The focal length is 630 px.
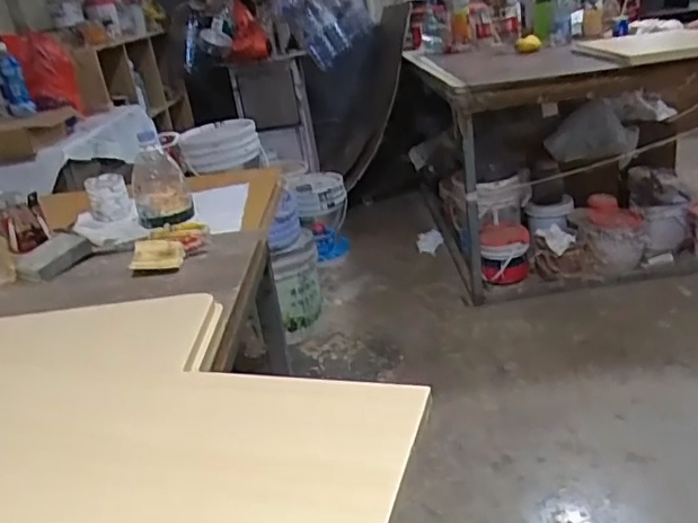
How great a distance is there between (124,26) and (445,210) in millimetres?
1528

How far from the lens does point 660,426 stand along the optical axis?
5.428 feet

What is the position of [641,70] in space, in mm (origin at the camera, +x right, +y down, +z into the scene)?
(947, -619, 1994)

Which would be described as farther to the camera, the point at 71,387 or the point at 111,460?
the point at 71,387

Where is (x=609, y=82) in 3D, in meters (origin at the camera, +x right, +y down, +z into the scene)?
(0.847, -0.581, 2.003)

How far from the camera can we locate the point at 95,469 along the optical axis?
495mm

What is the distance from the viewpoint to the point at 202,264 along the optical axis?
92.2 centimetres

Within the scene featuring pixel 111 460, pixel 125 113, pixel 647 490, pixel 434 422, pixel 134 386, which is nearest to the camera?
pixel 111 460

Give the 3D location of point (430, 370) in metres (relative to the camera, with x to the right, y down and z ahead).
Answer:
(0.257, 0.343, 1.970)

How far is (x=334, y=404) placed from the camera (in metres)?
0.516

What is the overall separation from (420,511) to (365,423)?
113.4cm

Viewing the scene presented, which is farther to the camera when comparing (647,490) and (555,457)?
(555,457)

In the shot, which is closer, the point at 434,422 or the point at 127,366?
the point at 127,366

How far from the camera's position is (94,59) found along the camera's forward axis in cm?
221.1

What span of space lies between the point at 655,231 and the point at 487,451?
4.111 feet

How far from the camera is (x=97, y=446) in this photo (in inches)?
20.36

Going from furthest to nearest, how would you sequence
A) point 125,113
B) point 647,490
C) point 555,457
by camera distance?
point 125,113
point 555,457
point 647,490

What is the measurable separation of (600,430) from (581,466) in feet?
0.489

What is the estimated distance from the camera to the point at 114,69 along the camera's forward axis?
7.811 feet

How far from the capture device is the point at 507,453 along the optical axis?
65.67 inches

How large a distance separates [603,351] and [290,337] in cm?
103.3

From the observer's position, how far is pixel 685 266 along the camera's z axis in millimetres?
2317

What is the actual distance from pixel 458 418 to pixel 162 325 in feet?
4.282
